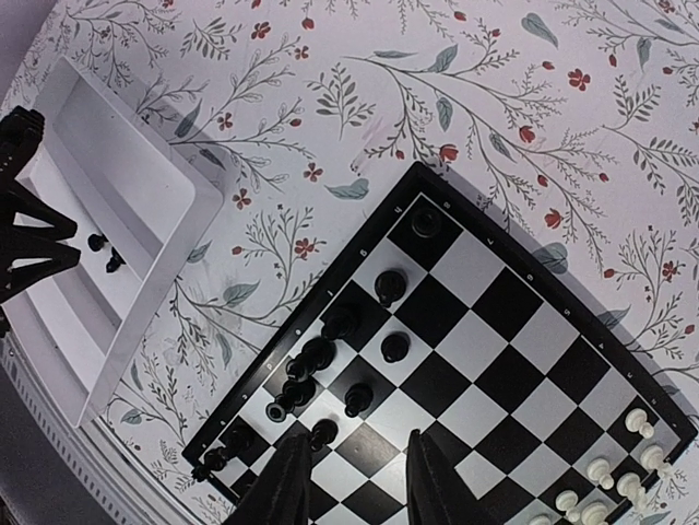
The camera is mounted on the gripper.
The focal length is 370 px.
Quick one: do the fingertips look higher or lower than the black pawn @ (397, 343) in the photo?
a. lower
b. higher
a

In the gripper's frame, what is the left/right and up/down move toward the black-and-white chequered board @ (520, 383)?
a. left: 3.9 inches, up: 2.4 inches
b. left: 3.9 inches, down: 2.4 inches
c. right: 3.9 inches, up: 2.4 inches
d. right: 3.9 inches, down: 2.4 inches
d

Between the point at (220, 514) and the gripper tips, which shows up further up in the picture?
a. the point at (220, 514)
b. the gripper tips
b

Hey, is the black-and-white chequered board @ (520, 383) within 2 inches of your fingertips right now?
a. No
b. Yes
a

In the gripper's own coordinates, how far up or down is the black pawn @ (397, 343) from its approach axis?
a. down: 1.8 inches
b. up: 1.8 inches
a

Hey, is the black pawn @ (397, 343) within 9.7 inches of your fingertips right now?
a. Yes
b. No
a

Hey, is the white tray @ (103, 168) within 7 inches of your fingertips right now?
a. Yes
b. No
b

